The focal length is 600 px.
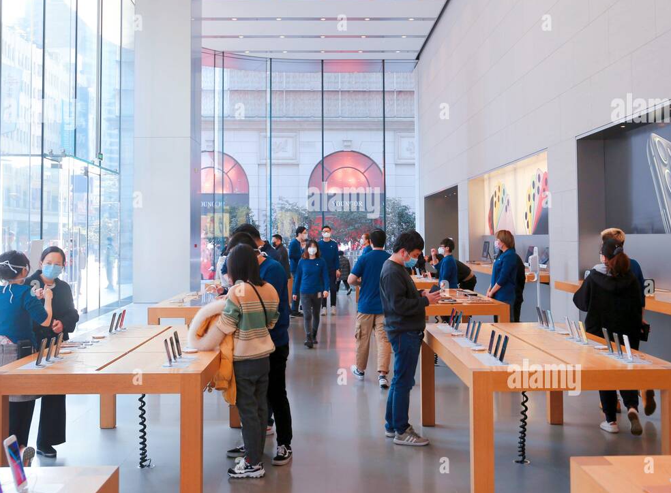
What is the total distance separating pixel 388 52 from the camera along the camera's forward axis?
59.4 ft

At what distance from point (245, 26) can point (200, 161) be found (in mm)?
4872

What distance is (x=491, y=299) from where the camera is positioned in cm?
659

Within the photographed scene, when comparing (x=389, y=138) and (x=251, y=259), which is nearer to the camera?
(x=251, y=259)

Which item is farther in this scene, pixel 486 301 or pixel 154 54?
pixel 154 54

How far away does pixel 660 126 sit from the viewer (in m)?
6.16

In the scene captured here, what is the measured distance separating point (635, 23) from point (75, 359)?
581 centimetres

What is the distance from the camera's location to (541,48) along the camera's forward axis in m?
8.29

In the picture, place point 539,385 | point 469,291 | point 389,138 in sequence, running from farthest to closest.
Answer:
point 389,138
point 469,291
point 539,385

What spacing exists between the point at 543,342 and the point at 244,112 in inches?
621

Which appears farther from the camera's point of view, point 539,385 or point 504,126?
point 504,126

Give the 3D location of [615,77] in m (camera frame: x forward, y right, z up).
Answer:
(6.26, 2.95, 1.78)

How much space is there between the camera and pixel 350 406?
548 centimetres

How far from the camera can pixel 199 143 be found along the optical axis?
1291 cm

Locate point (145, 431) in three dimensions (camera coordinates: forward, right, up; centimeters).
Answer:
(452, -141, -137)

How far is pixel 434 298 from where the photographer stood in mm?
4783

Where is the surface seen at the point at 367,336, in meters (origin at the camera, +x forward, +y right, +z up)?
(6.35, 0.34, -0.94)

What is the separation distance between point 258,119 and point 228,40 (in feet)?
9.37

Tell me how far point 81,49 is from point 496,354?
9.68m

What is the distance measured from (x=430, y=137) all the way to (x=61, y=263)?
43.4 ft

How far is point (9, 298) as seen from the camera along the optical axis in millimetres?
3832

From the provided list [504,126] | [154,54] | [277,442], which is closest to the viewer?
[277,442]

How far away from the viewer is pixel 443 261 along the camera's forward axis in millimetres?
8114
